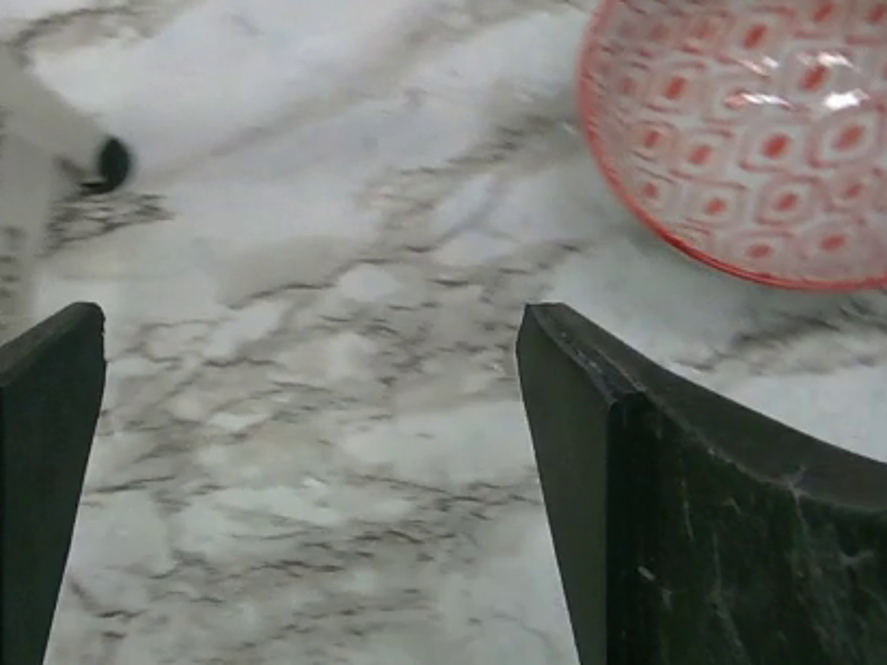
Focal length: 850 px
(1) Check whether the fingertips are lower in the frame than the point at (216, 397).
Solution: No.
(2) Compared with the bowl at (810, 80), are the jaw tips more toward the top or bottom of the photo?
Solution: The jaw tips are closer to the bottom edge than the bowl at (810, 80).
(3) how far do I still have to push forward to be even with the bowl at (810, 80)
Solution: Estimated 12.6cm.
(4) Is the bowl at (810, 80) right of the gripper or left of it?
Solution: That's right.
